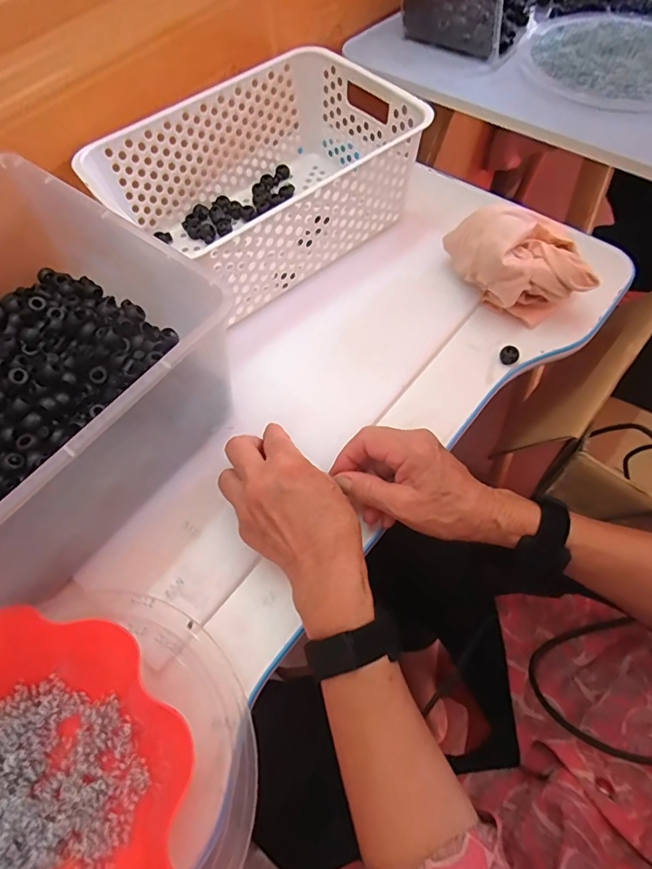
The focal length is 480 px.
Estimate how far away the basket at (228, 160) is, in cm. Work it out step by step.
Edge pixels: (73, 170), (433, 113)
True size ~ 38.6 cm
Size in pixels = sqrt((433 - 73)**2 + (170 - 113)**2) = 364 px
Distance = focal length * true size / size in pixels = 480 * 38.6 / 364 = 50.9 cm
